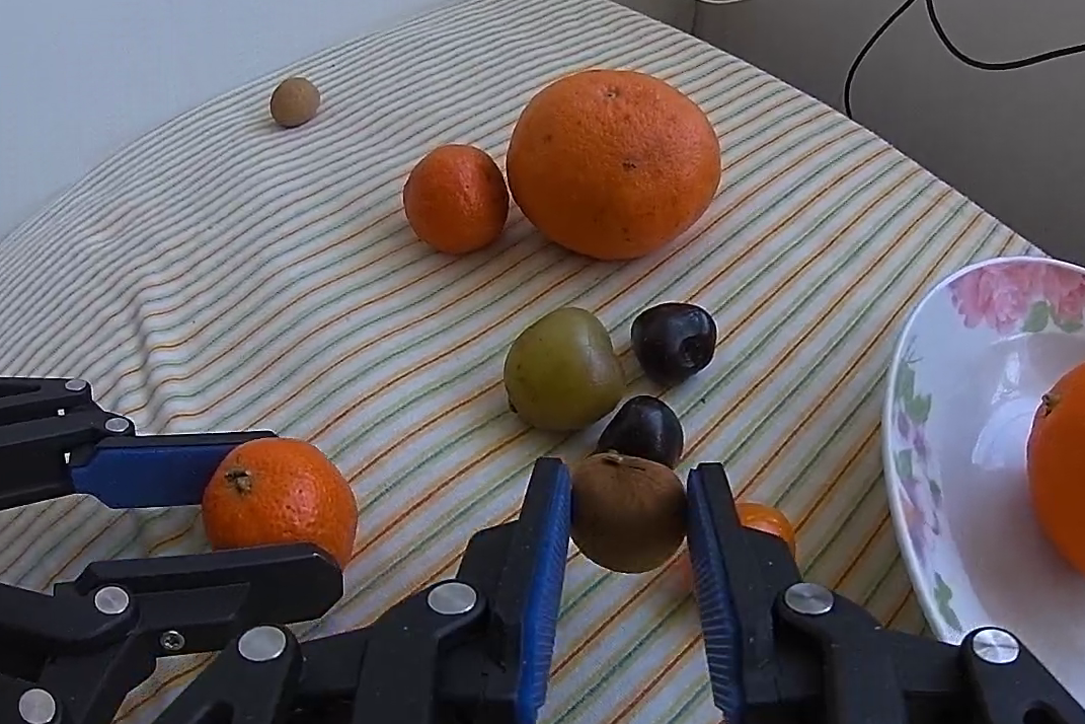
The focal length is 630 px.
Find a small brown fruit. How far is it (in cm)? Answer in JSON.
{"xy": [625, 503], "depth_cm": 11.2}
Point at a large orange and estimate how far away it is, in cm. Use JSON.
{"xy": [614, 159], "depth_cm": 18.7}
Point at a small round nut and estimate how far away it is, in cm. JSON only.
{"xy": [293, 100], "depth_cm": 26.5}
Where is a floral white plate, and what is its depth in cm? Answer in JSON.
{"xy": [1013, 334], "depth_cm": 17.9}
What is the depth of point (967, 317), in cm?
17.3
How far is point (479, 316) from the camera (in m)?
0.199
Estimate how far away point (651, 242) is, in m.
0.203
